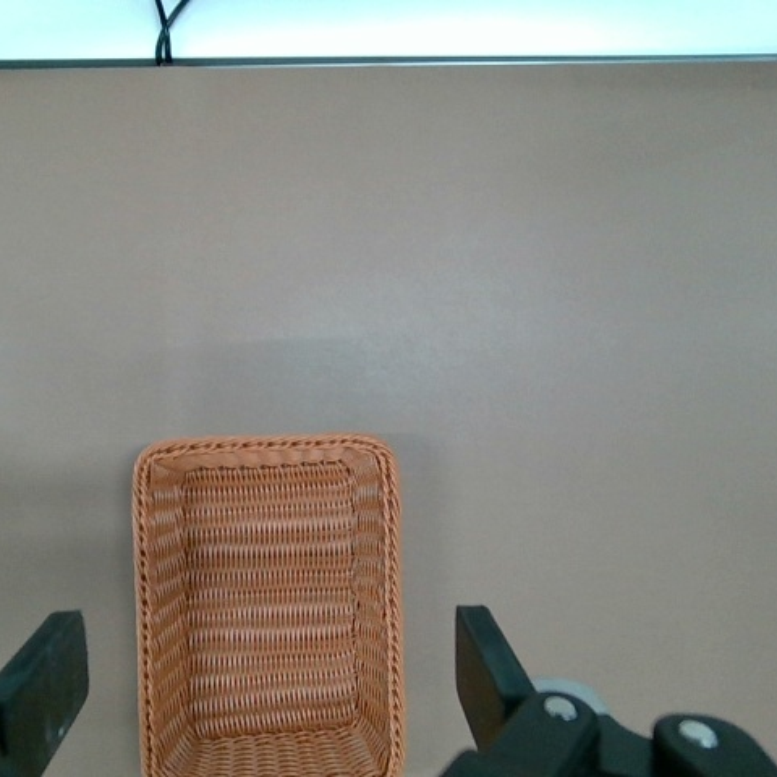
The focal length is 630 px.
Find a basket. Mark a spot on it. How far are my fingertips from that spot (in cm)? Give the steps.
Where the fingertips would meet: at (271, 619), depth ≈ 16.4 cm
Basket: at (267, 534), depth ≈ 63.3 cm
Ahead = object depth - fingertip depth = 63.3 - 16.4 = 46.9 cm
Right of the fingertips ≈ -3.5 cm
Down from the fingertips ≈ 8.5 cm
Total distance = sqrt(ahead^2 + right^2 + down^2) = sqrt(46.9^2 + (-3.5)^2 + 8.5^2) = 47.8 cm
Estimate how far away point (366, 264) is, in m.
0.64
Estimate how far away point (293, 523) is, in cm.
63.3
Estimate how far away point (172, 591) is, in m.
0.61
